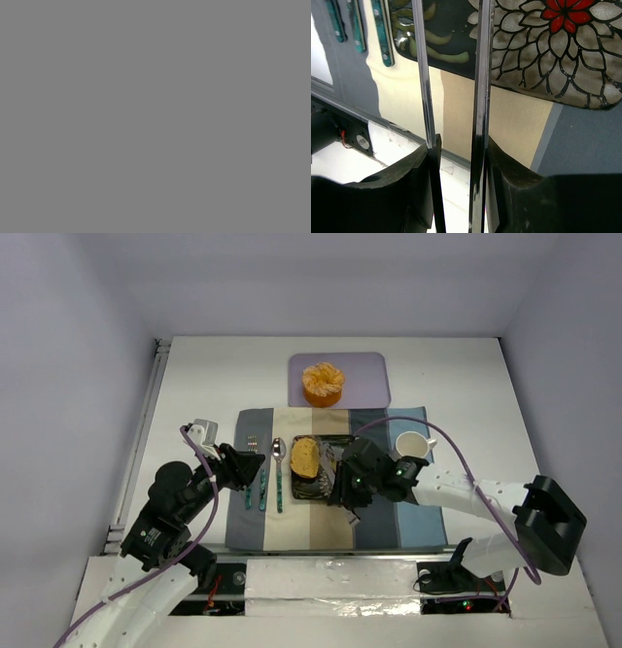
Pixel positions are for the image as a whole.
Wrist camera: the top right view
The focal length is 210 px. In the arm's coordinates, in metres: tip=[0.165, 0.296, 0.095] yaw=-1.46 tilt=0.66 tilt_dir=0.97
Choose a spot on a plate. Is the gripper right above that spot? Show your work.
Plate: at (548, 40)
Going straight down, the gripper lands at: (496, 105)
Gap right in the picture ≈ 0.039 m
Gap up in the picture ≈ 0.062 m
Picture right, in the arm's axes = (cos(yaw), sin(yaw)) = (cos(-1.46), sin(-1.46)) = (0.111, -0.994)
Picture up, in the arm's axes = (-sin(yaw), cos(yaw)) = (0.994, 0.111)
Move = gap right × picture right + gap up × picture up = 0.039 × (0.111, -0.994) + 0.062 × (0.994, 0.111) = (0.066, -0.032) m
Goal = tip + move = (0.165, 0.296) + (0.066, -0.032) = (0.231, 0.264) m
Length of the move = √(0.066² + (-0.032)²) = 0.073 m
Lined up (within 0.02 m)? 0.073 ≥ 0.02, so no
